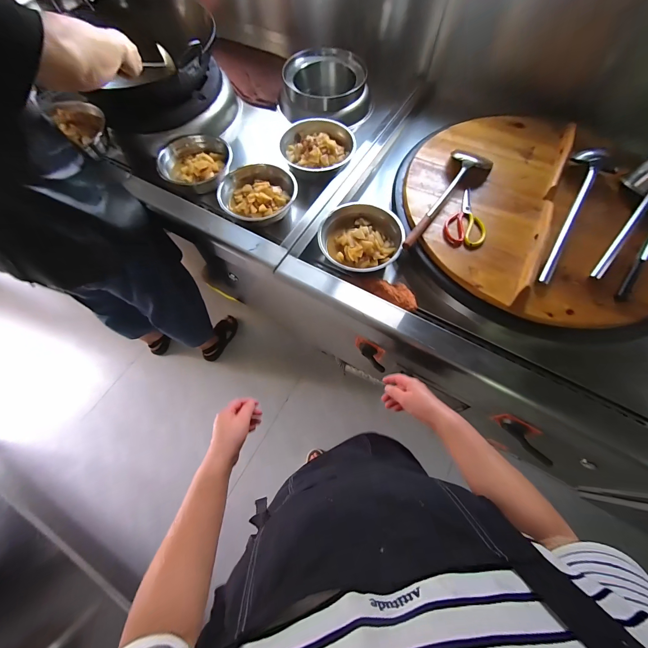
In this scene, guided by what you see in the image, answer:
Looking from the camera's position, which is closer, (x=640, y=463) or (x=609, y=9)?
(x=640, y=463)

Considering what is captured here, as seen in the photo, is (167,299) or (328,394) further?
(328,394)

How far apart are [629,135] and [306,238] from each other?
155.5cm

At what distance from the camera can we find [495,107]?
1.633 meters

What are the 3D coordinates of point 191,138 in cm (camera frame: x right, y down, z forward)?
(-42.2, -59.2, 89.7)

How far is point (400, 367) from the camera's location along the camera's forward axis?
0.866 metres

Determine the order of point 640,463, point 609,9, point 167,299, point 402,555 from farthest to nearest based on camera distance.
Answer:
point 609,9 → point 167,299 → point 640,463 → point 402,555

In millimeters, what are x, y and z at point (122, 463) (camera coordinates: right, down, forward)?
(-887, 615, 1238)

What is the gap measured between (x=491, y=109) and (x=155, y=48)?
1.731 meters

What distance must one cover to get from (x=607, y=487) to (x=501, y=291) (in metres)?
0.609

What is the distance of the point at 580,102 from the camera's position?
1.333 m

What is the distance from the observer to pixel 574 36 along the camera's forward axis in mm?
1261

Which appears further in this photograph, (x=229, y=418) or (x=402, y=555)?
(x=229, y=418)

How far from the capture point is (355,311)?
70.8 cm

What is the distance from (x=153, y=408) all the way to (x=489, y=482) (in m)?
1.422

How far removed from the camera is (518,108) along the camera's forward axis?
1.553 metres

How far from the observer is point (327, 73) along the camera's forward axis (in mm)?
1061

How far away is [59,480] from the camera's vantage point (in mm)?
1173

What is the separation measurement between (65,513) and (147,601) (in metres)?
1.263

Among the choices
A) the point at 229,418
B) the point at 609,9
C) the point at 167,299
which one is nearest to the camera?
the point at 229,418

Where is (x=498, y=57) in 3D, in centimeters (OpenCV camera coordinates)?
(92.4, -141.5, 149.3)

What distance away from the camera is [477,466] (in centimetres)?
42.4

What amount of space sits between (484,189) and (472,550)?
3.086 feet
